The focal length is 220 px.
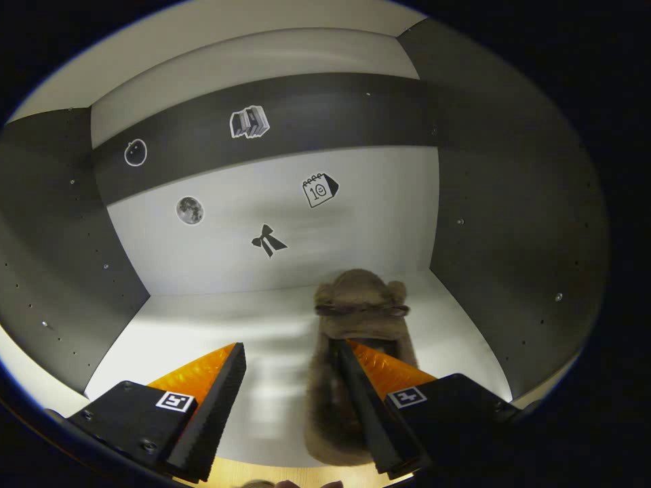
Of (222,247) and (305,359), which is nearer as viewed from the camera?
(305,359)

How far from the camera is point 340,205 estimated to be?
271 millimetres

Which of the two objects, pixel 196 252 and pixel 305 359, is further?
pixel 196 252

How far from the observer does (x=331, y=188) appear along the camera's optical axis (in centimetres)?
25.9

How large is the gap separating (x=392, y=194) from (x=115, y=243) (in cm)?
43.4

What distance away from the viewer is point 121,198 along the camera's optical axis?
21.0cm

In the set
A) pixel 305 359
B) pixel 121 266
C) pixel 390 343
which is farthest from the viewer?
pixel 121 266

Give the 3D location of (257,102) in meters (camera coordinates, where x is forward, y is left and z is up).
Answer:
(0.197, 0.071, 0.193)

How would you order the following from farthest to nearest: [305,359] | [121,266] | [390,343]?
[121,266] > [305,359] > [390,343]

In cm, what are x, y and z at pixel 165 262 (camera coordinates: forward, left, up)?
(27.3, 25.2, -3.3)

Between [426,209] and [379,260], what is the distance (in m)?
0.109

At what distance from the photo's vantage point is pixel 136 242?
0.248 m

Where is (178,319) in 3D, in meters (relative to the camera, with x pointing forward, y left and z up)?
(0.247, 0.213, -0.129)

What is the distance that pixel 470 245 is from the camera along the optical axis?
0.711 feet

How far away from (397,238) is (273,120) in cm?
24.0

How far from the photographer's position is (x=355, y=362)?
4.17 inches

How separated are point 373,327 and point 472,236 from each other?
0.562ft

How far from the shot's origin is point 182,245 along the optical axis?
0.871ft

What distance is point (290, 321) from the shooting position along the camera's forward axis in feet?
0.824

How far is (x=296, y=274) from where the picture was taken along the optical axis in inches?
12.18

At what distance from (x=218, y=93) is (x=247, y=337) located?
345 millimetres

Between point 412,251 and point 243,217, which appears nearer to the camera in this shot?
point 243,217

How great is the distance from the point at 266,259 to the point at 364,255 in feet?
0.459
